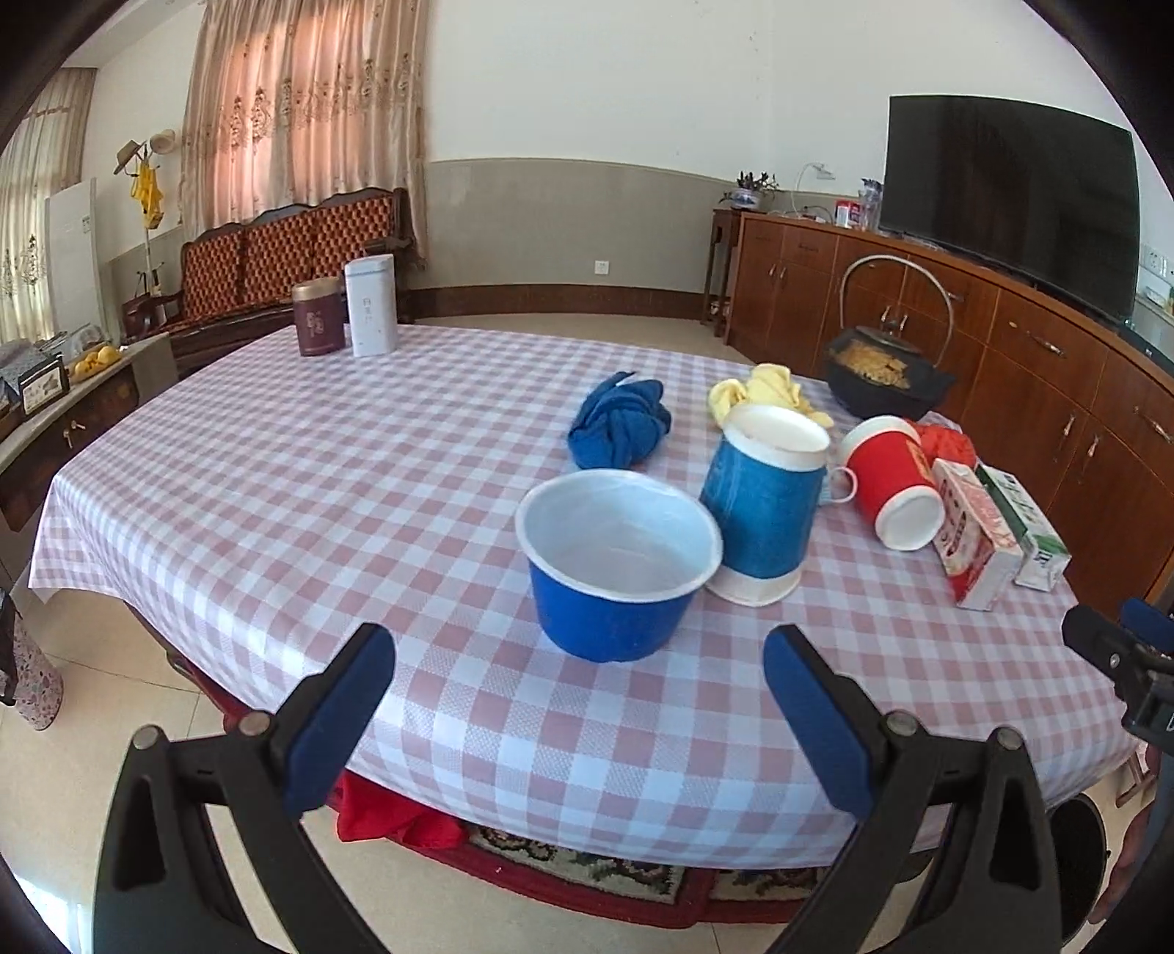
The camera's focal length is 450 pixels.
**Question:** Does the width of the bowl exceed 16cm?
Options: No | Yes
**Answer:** No

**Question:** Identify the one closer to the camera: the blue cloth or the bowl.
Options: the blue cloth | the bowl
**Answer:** the bowl

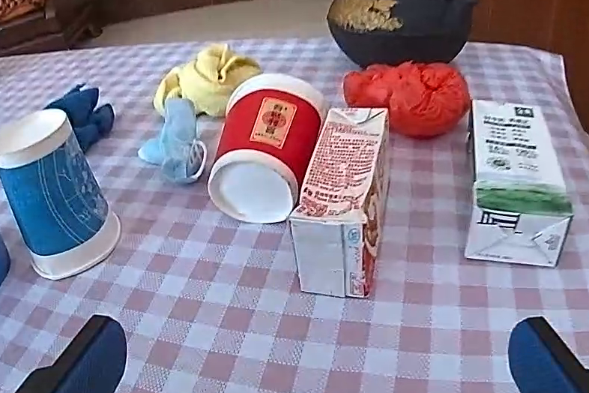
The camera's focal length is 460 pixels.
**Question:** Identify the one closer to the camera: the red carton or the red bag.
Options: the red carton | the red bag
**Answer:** the red carton

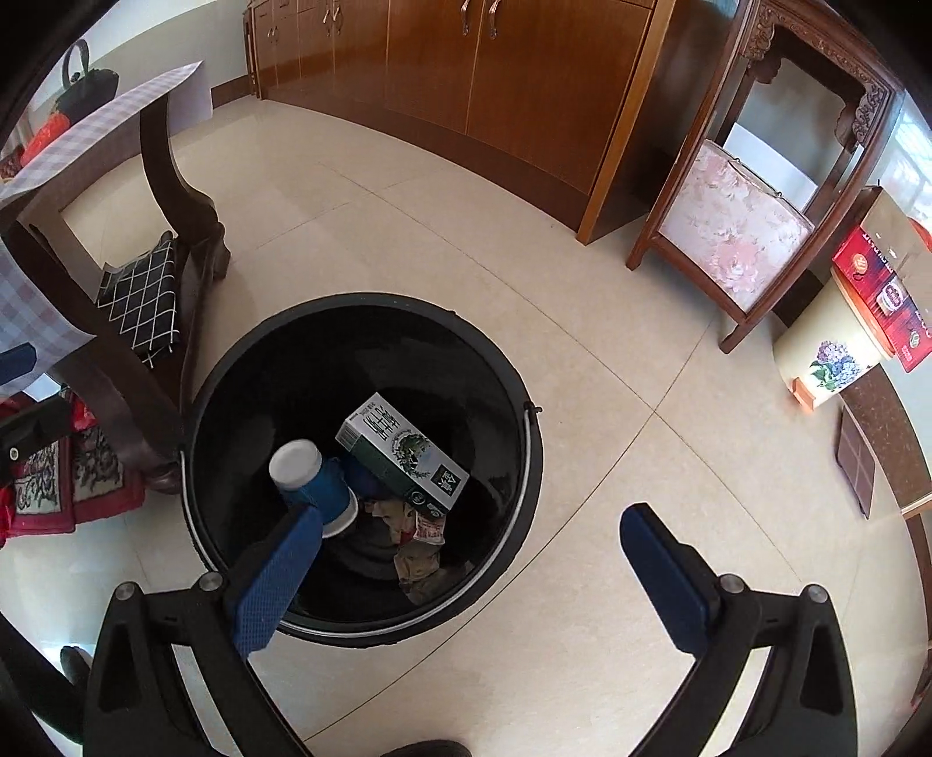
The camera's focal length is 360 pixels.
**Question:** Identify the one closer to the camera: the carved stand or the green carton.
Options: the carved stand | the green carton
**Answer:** the green carton

